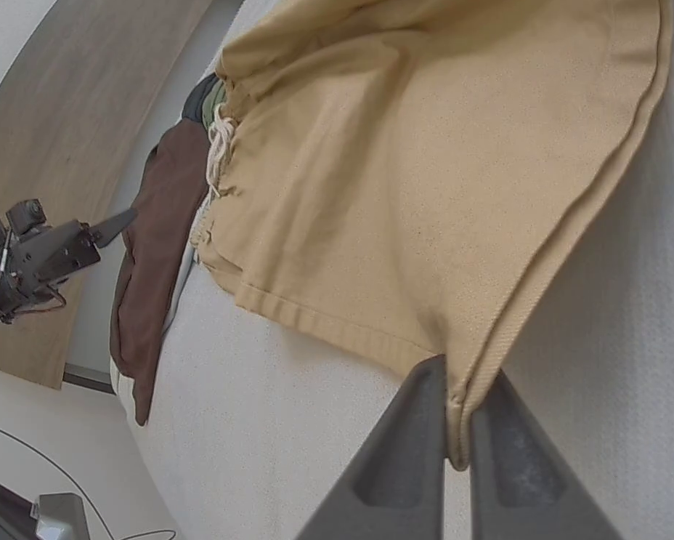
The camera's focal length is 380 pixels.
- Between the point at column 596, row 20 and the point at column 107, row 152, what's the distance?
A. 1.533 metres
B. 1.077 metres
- B
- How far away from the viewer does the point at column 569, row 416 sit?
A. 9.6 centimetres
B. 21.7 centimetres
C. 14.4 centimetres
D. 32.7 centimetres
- A
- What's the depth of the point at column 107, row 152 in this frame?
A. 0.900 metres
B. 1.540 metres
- A
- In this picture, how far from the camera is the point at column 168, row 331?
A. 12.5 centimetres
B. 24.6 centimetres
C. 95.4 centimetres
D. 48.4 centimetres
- D
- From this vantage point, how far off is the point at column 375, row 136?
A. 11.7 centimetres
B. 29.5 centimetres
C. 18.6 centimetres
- C
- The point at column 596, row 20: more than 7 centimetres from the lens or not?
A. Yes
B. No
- A
